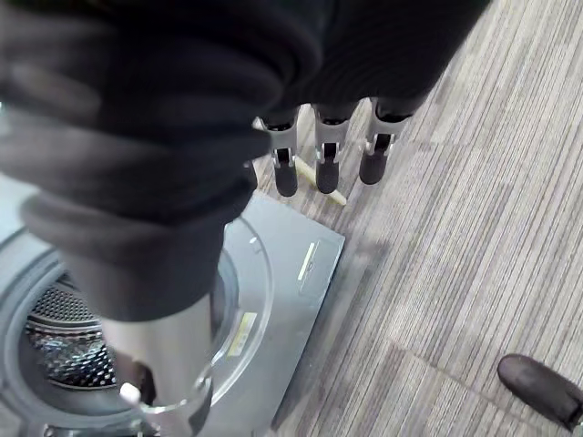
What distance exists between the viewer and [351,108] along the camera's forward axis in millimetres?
127

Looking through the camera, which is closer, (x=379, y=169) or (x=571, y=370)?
(x=379, y=169)

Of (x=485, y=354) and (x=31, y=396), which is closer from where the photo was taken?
(x=31, y=396)

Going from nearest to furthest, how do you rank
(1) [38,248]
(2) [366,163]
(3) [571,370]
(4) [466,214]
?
(2) [366,163], (1) [38,248], (3) [571,370], (4) [466,214]

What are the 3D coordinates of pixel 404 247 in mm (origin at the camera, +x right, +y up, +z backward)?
(278, -32, -629)

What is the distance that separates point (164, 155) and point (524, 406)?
625 millimetres

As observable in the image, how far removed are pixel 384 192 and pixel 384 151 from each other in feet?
1.968

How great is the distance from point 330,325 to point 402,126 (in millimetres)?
616

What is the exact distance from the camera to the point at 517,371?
1.439ft

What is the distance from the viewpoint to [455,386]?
0.498 metres

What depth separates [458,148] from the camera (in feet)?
2.074

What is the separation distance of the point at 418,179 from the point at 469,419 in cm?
47.1

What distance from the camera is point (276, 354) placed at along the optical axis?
0.607m

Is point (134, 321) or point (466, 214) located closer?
point (134, 321)

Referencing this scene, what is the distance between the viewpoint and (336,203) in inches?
31.53

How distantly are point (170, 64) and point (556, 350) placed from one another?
2.048ft

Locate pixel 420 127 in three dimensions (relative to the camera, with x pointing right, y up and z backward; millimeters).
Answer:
(353, 259, -714)

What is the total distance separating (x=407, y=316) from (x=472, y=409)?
173 mm

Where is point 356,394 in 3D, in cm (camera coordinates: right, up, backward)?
(16.2, -33.3, -59.3)

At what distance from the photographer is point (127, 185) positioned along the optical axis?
0.048 metres

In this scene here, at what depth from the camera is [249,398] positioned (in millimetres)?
582

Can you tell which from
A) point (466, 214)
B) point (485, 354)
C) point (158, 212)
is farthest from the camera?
point (466, 214)

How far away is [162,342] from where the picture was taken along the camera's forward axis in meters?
0.065
